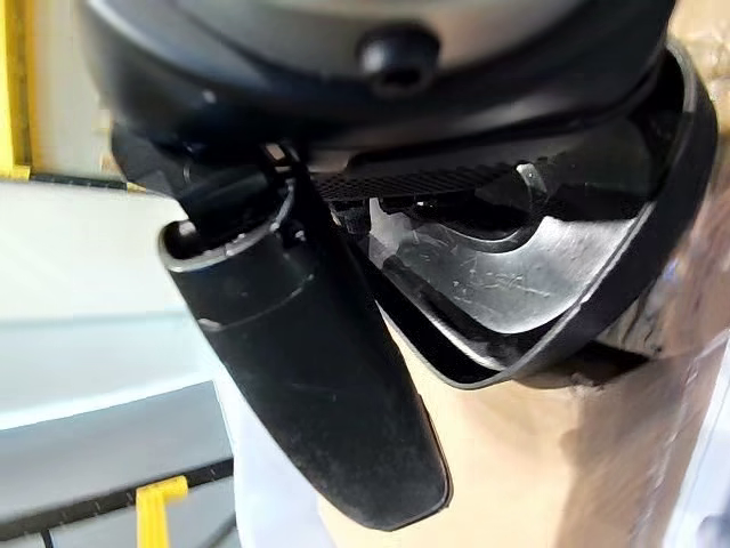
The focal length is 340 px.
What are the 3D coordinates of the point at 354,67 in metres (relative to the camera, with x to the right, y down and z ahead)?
(-0.002, -0.028, 0.046)

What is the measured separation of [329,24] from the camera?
4.3 centimetres

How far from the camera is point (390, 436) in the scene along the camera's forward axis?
0.074 meters

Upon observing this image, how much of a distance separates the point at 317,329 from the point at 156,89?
0.139 ft

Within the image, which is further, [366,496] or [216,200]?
[366,496]

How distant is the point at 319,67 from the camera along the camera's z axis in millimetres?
46

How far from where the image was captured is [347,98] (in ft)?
0.158

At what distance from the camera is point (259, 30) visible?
1.67 inches

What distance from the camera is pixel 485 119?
0.054 m

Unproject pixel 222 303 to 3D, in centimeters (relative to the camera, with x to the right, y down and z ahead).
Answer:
(-2.4, 0.3, 5.8)

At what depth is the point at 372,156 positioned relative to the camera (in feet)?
0.197

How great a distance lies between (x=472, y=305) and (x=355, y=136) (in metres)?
0.101

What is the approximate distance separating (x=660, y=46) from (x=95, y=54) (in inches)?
3.29

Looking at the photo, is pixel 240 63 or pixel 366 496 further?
pixel 366 496

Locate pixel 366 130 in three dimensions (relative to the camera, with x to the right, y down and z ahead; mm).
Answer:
(0, -23, 53)

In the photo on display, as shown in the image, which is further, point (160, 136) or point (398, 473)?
point (398, 473)

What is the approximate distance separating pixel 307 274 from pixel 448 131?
0.033m

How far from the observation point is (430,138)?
5.7cm

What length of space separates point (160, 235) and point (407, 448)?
0.065m

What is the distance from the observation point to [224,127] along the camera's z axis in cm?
5.0

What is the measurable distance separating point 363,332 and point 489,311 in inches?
3.28
